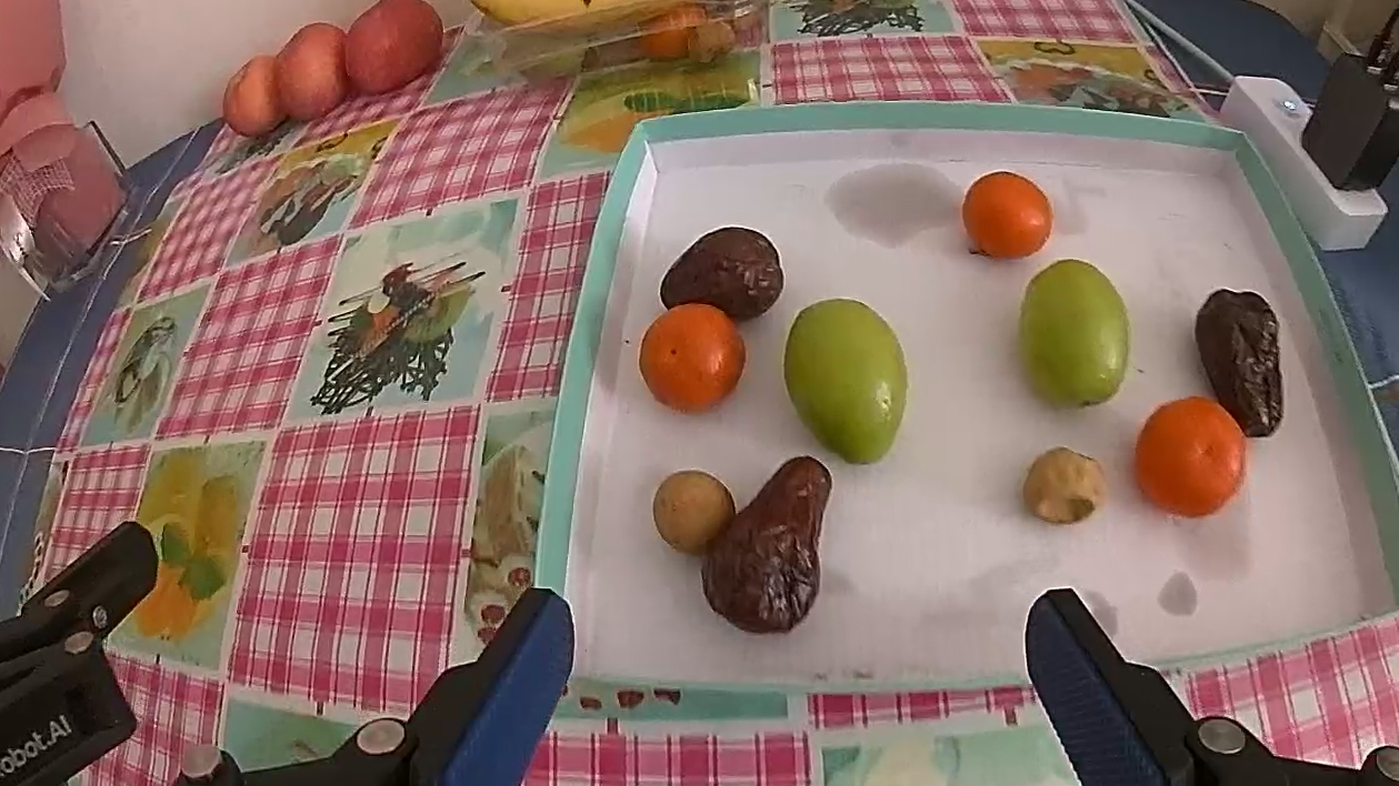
Prompt: In the real world, how wide is the green fruit near (846, 382)? Roughly is fine. Reply in plain English.
Response: A grasp on the green fruit near (846, 382) requires a jaw opening of about 39 millimeters.

Prompt: Between the pale knobbly fruit near (1066, 484) and the wrinkled dark fruit near (723, 273), what's closest to the camera? Reply in plain English.
Response: In the comparison between the pale knobbly fruit near (1066, 484) and the wrinkled dark fruit near (723, 273), the closer to the camera is the pale knobbly fruit.

Prompt: From this vantage point, how far off is the small brown round fruit near (693, 510)? Roughly is fine. Reply in plain English.
Response: Looking through the camera, the small brown round fruit near (693, 510) is about 197 millimeters away.

Prompt: How much distance separates the camera from the white tray near (1338, 365)? Roughly is fine. Reply in plain English.
Response: From where the picture was taken, the white tray near (1338, 365) is about 206 millimeters away.

